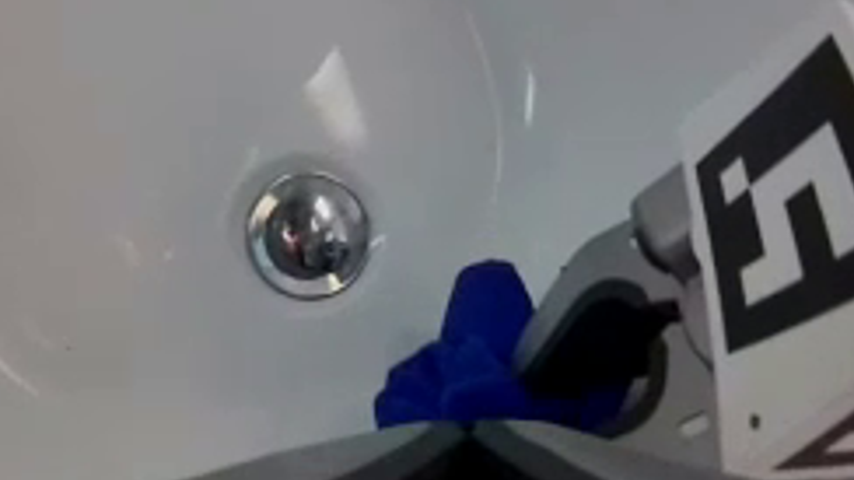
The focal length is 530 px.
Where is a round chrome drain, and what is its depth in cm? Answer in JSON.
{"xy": [309, 240], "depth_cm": 26.3}
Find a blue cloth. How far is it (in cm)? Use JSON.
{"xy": [456, 380], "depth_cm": 19.8}
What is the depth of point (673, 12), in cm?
26.9
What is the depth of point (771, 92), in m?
0.118
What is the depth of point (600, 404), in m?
0.213
